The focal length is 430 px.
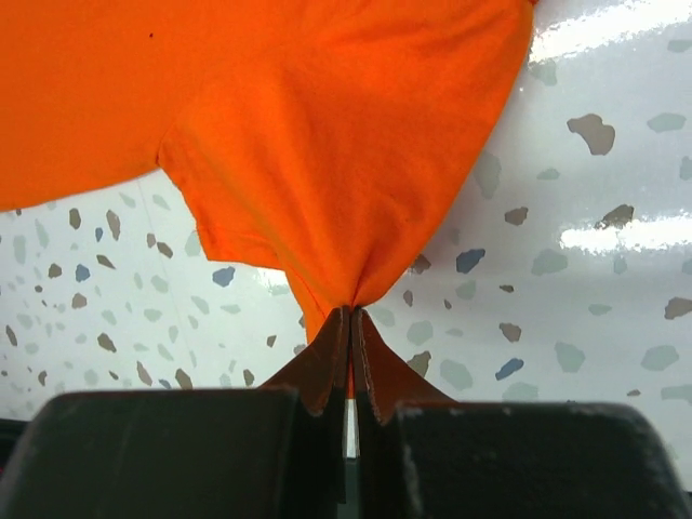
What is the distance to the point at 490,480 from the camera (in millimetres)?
30

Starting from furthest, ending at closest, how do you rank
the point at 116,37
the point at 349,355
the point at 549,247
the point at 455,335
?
the point at 116,37 > the point at 455,335 > the point at 549,247 > the point at 349,355

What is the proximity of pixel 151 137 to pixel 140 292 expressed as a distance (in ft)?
0.363

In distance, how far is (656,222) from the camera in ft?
0.548

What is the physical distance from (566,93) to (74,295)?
0.354m

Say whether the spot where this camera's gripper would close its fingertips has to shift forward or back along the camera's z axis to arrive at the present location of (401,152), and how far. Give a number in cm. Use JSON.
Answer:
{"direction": "forward", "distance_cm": 3.4}

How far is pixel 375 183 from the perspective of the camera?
183mm

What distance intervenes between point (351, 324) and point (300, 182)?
0.285 feet

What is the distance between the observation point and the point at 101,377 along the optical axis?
13.58 inches

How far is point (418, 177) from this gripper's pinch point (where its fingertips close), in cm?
7.1

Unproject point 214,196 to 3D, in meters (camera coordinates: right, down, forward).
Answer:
(-0.078, -0.039, 0.238)

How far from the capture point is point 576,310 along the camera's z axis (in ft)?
0.618

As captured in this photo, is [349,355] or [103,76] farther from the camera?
[103,76]

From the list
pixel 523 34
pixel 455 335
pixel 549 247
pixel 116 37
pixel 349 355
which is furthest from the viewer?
pixel 116 37

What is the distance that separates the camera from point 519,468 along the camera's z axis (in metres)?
0.030

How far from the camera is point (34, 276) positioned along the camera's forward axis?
0.340 metres

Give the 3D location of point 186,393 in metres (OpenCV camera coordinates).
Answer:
(-0.014, 0.010, 0.034)

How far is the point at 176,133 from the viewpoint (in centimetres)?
23.6

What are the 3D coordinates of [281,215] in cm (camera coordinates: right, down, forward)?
(-3.3, -2.3, 19.1)

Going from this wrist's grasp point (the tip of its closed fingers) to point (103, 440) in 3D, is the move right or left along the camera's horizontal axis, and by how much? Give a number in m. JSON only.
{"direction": "left", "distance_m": 0.017}

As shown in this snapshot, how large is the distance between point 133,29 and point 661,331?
11.91 inches

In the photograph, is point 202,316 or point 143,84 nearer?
point 143,84

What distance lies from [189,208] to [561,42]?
202mm

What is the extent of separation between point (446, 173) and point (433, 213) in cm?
1.8

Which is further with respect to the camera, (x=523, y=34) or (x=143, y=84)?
(x=143, y=84)

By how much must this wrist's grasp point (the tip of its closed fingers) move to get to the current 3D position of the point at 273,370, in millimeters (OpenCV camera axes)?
(-50, 48, 119)

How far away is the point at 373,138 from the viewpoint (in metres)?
0.186
